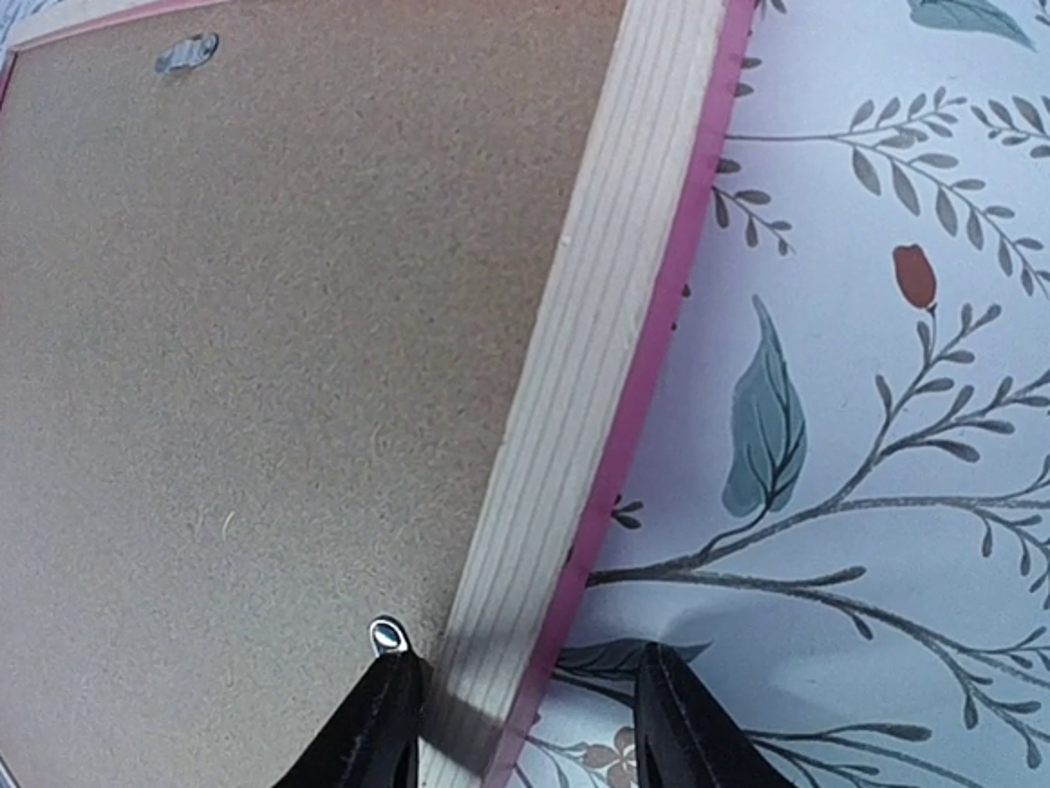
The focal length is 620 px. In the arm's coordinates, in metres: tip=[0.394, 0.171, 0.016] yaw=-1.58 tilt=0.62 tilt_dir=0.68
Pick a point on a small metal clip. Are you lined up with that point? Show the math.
Small metal clip: at (192, 53)
Where the gripper would land if lowered straight down: (531, 676)
Gap right in the image ≈ -0.107 m
Gap up in the image ≈ 0.149 m
Image right, in the arm's axes = (cos(yaw), sin(yaw)) = (cos(-1.58), sin(-1.58)) = (-0.009, -1.000)
Image up, in the arm's axes = (-sin(yaw), cos(yaw)) = (1.000, -0.009)
Move = gap right · image right + gap up · image up = -0.107 · (-0.009, -1.000) + 0.149 · (1.000, -0.009) = (0.150, 0.106) m
Target = tip + move = (0.394, 0.171) + (0.150, 0.106) = (0.544, 0.277) m
Distance to move = √(0.150² + 0.106²) = 0.184 m
Lined up (within 0.02 m)? 0.184 ≥ 0.02, so no
